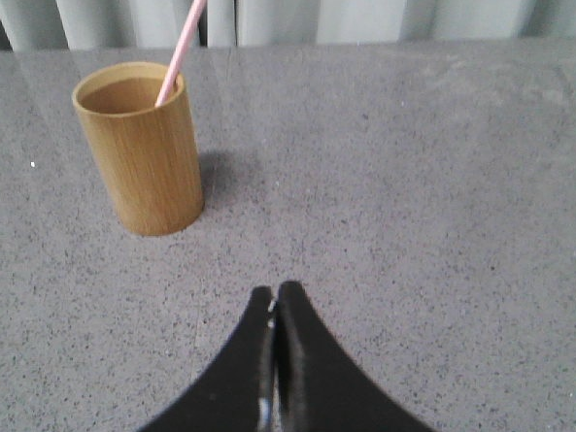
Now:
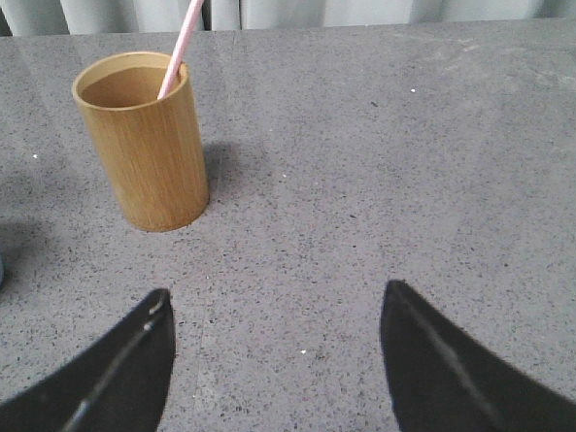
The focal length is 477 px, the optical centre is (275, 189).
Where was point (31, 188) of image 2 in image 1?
[28, 195]
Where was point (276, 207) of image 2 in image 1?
[269, 213]
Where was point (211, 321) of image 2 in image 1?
[204, 322]
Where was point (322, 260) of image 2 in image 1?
[314, 263]
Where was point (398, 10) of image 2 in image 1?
[388, 28]
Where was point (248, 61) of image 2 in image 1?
[243, 75]
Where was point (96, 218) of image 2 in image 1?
[92, 224]
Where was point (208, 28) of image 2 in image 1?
[204, 44]
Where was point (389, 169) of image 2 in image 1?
[379, 177]
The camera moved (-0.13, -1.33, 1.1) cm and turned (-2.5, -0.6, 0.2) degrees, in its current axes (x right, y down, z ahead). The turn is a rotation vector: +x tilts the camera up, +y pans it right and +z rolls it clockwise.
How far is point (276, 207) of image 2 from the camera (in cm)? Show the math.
Match in image 1: (269, 213)
Lens distortion: small
With the camera's turn undone = (269, 213) rotated by (2.5, 0.6, -0.2) degrees = (274, 192)
Parallax in y = 192 - 207 = -15 px
Pixels from centre = 192 - 189 = 3 px
Depth = (focal length × move down - pixels from centre × move ahead) / parallax = (477 × (-1.33) - 3 × 1.1) / (-15) = (-634.41 - 3.3) / (-15) = -637.71 / (-15) = 42.5 cm
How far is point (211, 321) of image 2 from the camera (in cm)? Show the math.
Match in image 1: (204, 322)
Lens distortion: small
With the camera's turn undone = (204, 322) rotated by (2.5, 0.6, -0.2) degrees = (210, 300)
Parallax in y = 300 - 321 = -21 px
Pixels from centre = 300 - 189 = 111 px
Depth = (focal length × move down - pixels from centre × move ahead) / parallax = (477 × (-1.33) - 111 × 1.1) / (-21) = (-634.41 - 122.1) / (-21) = -756.51 / (-21) = 36.0 cm
